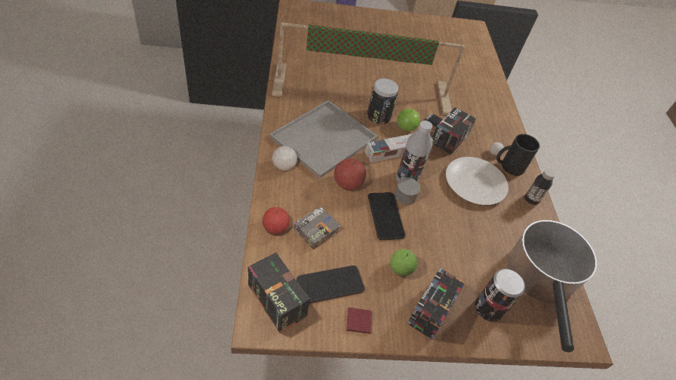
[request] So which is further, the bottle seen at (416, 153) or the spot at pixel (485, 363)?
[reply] The bottle seen at (416, 153)
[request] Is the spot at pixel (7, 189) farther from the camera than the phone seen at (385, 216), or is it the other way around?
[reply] The spot at pixel (7, 189)
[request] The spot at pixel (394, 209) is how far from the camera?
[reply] About 1.23 m
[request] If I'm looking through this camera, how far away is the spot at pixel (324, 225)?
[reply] About 1.15 m
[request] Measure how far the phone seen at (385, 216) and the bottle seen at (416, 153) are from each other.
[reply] About 0.17 m
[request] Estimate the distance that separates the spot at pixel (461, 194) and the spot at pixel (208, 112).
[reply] About 1.59 m
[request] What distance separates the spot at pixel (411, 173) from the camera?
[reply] About 1.26 m
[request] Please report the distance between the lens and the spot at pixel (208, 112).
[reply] About 2.46 m
